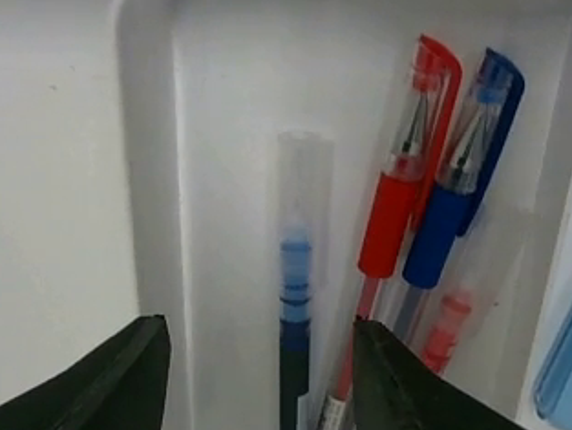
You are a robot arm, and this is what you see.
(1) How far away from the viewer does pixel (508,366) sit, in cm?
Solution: About 20.7 cm.
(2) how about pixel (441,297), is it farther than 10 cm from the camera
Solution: Yes.
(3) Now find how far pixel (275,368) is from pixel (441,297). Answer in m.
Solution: It comes to 0.060 m.
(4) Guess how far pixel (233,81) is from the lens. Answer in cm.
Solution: 19.3 cm.
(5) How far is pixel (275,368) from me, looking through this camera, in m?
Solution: It's about 0.230 m away.
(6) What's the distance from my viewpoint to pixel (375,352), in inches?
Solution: 4.7 in from the camera.
